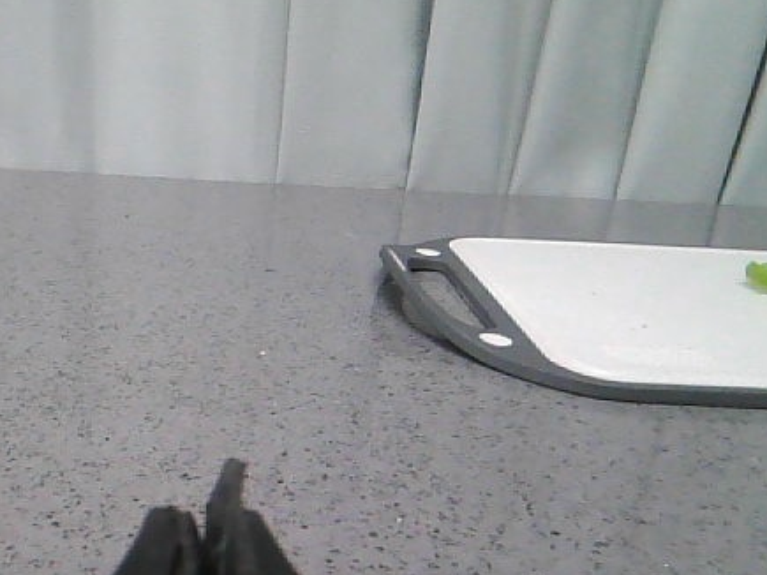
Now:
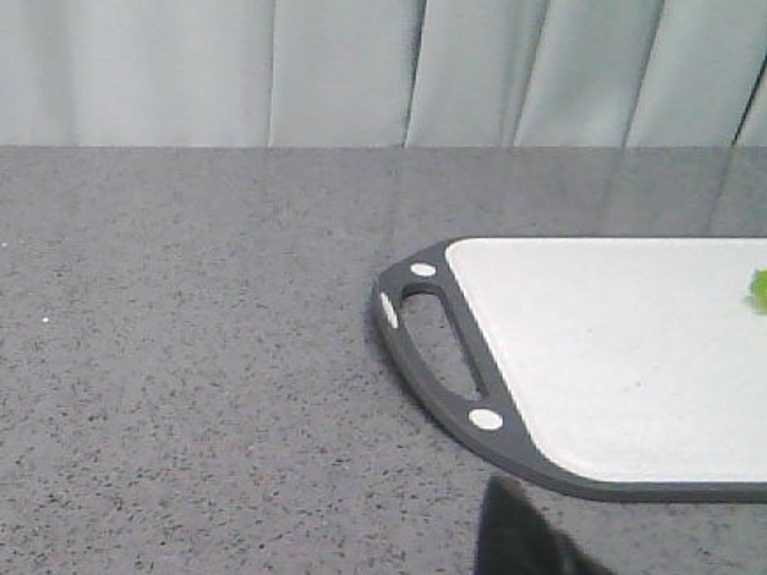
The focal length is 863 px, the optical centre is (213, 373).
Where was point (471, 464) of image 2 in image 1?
[483, 373]
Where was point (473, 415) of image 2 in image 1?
[483, 336]
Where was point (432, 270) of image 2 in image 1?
[437, 253]
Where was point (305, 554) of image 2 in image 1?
[317, 419]
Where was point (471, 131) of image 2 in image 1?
[469, 178]
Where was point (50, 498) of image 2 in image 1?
[58, 372]
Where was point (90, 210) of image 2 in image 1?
[105, 210]
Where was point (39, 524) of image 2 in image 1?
[46, 388]
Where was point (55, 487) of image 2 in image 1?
[63, 367]
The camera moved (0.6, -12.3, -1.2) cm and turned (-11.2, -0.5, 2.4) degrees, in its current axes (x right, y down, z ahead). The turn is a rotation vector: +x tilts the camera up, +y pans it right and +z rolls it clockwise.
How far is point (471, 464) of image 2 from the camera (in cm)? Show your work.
In image 1: (483, 373)
Lens distortion: small
With the camera's turn undone = (483, 373) rotated by (11.2, 0.5, -2.4) degrees = (493, 190)
Parallax in y = 190 − 464 = -274 px
Pixels from centre = 190 − 373 = -183 px
Depth = (focal length × move down − pixels from centre × move ahead) / parallax = (863 × (-12.3) − (-183) × (-1.2)) / (-274) = (-10614.9 − 219.6) / (-274) = -10834.5 / (-274) = 39.5 cm
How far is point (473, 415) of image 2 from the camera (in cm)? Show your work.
In image 1: (483, 336)
Lens distortion: small
With the camera's turn undone = (483, 336) rotated by (11.2, 0.5, -2.4) degrees = (494, 151)
Parallax in y = 151 − 415 = -264 px
Pixels from centre = 151 − 373 = -222 px
Depth = (focal length × move down − pixels from centre × move ahead) / parallax = (863 × (-12.3) − (-222) × (-1.2)) / (-264) = (-10614.9 − 266.4) / (-264) = -10881.3 / (-264) = 41.2 cm
